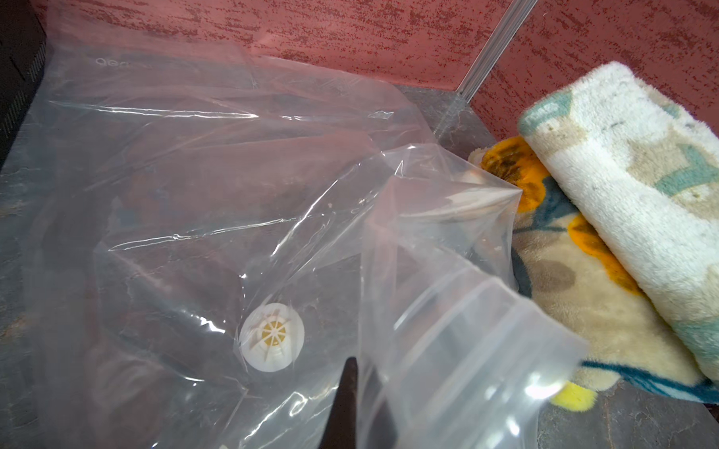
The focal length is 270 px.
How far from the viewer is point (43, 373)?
0.185 meters

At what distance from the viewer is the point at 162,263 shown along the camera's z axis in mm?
245

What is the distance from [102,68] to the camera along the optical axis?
33.2 centimetres

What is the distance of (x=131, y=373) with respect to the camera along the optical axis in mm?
200

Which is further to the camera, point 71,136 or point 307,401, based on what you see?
point 71,136

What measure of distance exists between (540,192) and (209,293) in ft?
1.119

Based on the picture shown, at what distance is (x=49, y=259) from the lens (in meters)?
0.218

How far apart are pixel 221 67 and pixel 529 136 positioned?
17.41 inches

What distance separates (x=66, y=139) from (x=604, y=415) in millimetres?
664

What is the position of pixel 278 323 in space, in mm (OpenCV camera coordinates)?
(-76, 86, 252)

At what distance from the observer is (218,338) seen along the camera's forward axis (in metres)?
0.230

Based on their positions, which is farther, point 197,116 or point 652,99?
point 197,116

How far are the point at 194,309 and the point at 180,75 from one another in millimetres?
320

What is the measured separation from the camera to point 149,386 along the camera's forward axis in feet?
0.656

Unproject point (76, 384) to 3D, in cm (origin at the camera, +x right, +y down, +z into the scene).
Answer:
(-19.7, 10.4, 18.8)

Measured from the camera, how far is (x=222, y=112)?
36.4 cm

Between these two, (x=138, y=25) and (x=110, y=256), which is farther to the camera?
(x=138, y=25)

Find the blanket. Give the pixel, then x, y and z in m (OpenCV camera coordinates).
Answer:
(625, 196), at (0.226, -0.023, 0.225)
